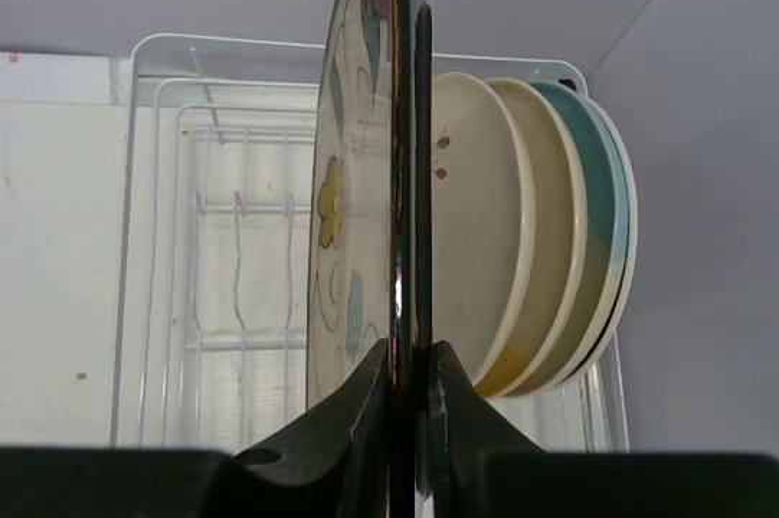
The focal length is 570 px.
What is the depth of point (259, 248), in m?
0.46
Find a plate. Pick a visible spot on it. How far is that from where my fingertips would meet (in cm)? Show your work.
Where the fingertips would meet: pixel (414, 351), depth ≈ 14.9 cm
Plate: pixel (484, 212), depth ≈ 31.1 cm
Ahead = object depth - fingertip depth = 31.1 - 14.9 = 16.2 cm
Right of the fingertips ≈ 3.2 cm
Down from the fingertips ≈ -5.9 cm
Straight-line distance = √(ahead² + right² + down²) = √(16.2² + 3.2² + (-5.9)²) = 17.5 cm
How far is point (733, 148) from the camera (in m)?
0.36
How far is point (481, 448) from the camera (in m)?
0.08
